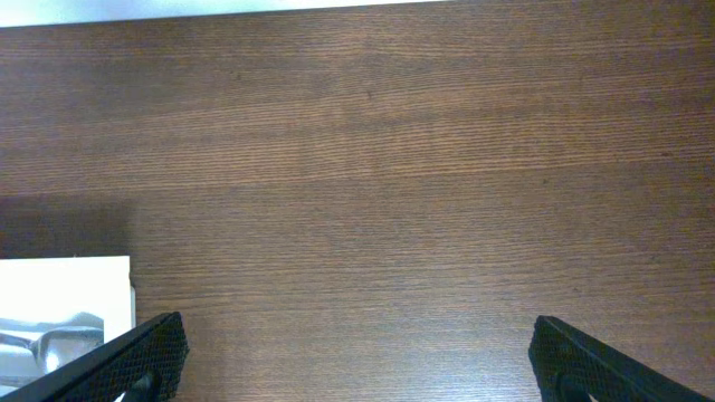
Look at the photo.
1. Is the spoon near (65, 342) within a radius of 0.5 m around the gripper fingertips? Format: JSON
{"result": true}
